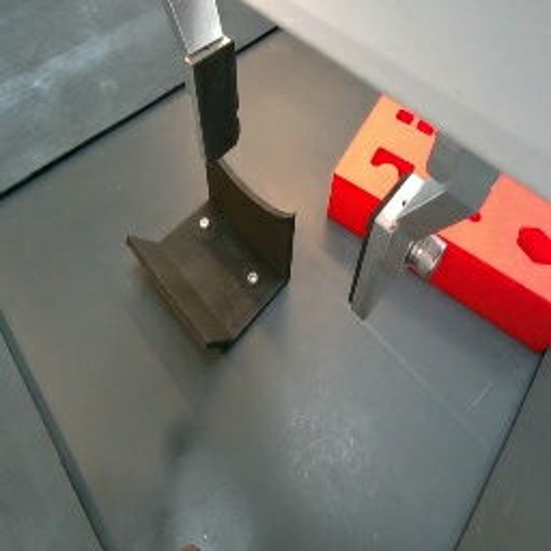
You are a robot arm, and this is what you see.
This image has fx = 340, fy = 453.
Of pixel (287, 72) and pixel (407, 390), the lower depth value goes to pixel (407, 390).
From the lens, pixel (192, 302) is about thirty-one centimetres away.
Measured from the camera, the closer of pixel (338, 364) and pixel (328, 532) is pixel (328, 532).
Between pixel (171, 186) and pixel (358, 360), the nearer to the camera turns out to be pixel (358, 360).
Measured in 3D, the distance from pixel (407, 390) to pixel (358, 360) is five centimetres.
